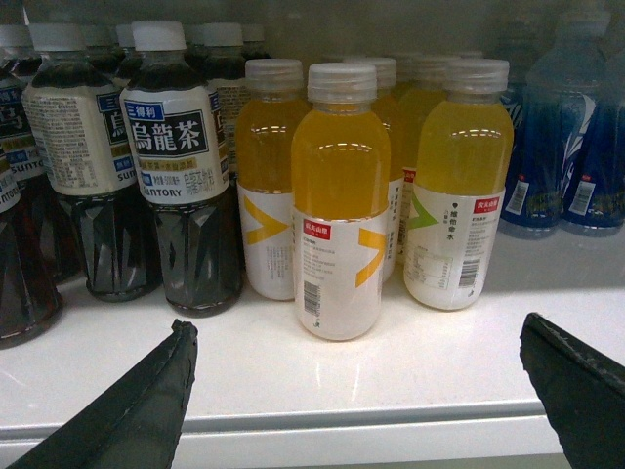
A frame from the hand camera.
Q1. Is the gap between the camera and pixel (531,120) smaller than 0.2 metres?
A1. Nope.

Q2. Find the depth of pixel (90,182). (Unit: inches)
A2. About 10.7 inches.

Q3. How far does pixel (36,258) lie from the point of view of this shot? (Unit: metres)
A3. About 0.284 metres.

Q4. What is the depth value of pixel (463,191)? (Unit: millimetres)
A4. About 261 millimetres.

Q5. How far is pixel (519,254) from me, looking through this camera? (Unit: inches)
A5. About 15.7 inches.

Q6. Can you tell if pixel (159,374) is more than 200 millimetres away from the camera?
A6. Nope.

